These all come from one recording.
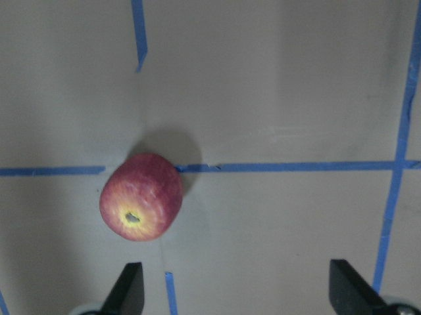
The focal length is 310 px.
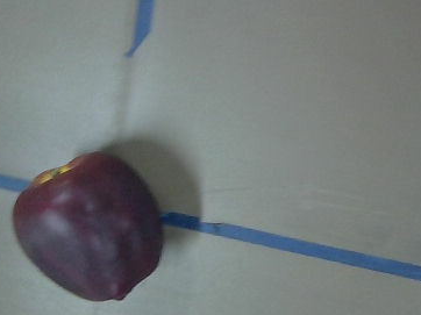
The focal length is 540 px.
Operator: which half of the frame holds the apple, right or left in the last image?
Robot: left
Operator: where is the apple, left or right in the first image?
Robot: left
